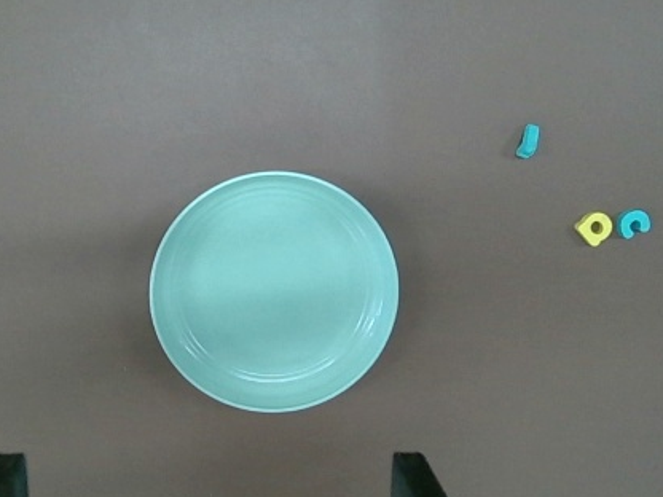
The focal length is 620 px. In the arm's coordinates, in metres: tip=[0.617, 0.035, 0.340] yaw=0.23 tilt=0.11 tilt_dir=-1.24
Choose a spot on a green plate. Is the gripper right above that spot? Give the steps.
Green plate: at (274, 274)
Spot straight below the gripper: (232, 226)
Offset right in the image ≈ 0.034 m
Offset up in the image ≈ -0.041 m
Image right, in the arm's axes = (cos(yaw), sin(yaw)) = (cos(0.23), sin(0.23)) = (0.974, 0.228)
Image up, in the arm's axes = (-sin(yaw), cos(yaw)) = (-0.228, 0.974)
Move = offset right × image right + offset up × image up = 0.034 × (0.974, 0.228) + (-0.041) × (-0.228, 0.974) = (0.042, -0.032) m
Goal = tip + move = (0.617, 0.035) + (0.042, -0.032) = (0.659, 0.003) m
Distance to move = √(0.042² + (-0.032)²) = 0.053 m
Lined up (within 0.02 m)? 0.053 ≥ 0.02, so no
